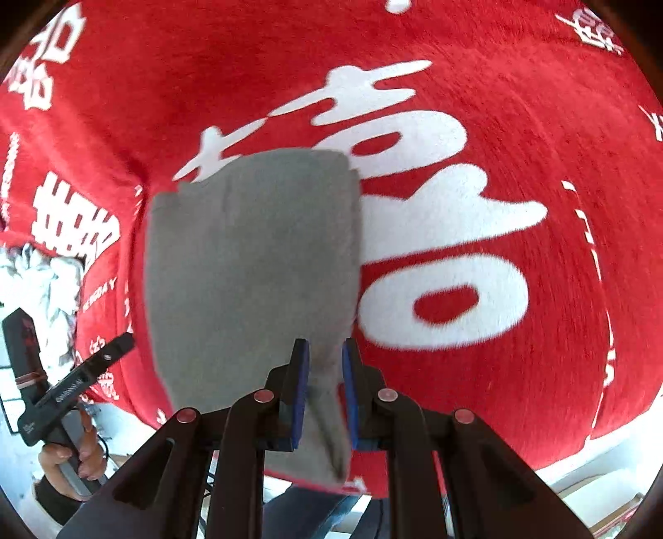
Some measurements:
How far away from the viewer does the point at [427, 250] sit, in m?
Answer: ~0.179 m
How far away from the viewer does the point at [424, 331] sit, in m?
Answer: ~0.175 m
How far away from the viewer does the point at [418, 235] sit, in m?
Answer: ~0.182 m
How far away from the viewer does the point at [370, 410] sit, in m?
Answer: ~0.075 m
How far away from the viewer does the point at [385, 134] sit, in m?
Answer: ~0.195 m
